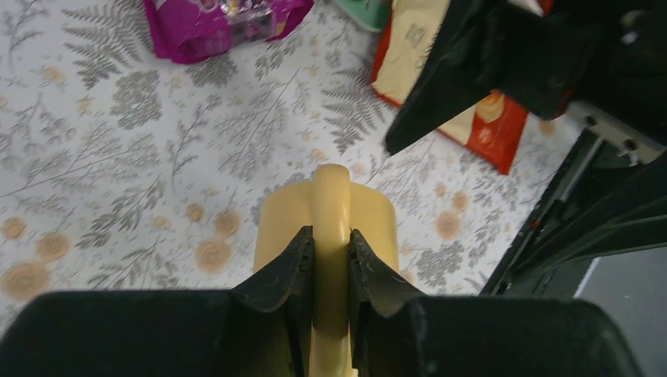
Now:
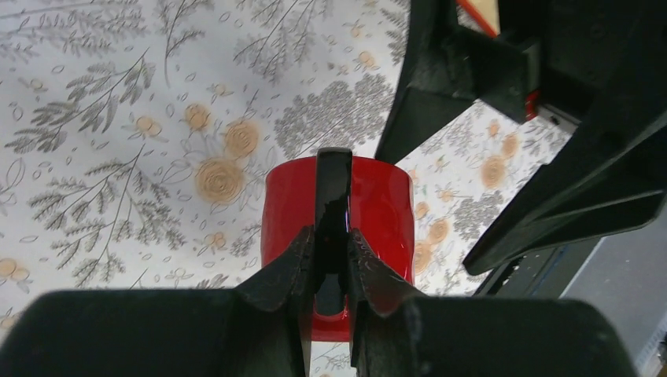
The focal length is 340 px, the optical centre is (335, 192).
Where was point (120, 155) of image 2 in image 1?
[144, 244]
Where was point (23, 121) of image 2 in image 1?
[86, 229]
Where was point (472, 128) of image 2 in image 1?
[419, 191]
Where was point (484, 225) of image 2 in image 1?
[448, 271]
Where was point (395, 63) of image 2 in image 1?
[341, 153]
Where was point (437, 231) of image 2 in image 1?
hidden
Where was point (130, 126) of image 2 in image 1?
[150, 224]
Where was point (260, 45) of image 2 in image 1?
[236, 158]
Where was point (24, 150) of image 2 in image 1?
[85, 247]
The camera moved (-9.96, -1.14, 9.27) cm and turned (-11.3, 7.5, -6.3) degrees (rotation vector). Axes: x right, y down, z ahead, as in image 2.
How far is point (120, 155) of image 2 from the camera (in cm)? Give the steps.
Match in image 1: (144, 244)
Lens distortion: small
With the camera's turn undone = (144, 244) rotated by (11.3, -7.5, 6.3) degrees = (80, 153)
Shift in x = 80 - 120 = -40 px
Pixels from centre = 80 - 335 = -255 px
Depth = (focal length * move right - pixels from centre * move ahead) / shift = (340 * (-9.96) - (-255) * 9.27) / (-40) = (-3386.4 - (-2363.85)) / (-40) = -1022.55 / (-40) = 25.6 cm
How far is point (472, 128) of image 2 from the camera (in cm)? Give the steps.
Match in image 1: (419, 191)
Lens distortion: small
With the camera's turn undone = (419, 191) rotated by (11.3, -7.5, 6.3) degrees = (377, 131)
Shift in x = 377 - 472 = -95 px
Pixels from centre = 377 - 335 = 42 px
Depth = (focal length * move right - pixels from centre * move ahead) / shift = (340 * (-9.96) - 42 * 9.27) / (-95) = (-3386.4 - 389.34) / (-95) = -3775.74 / (-95) = 39.7 cm
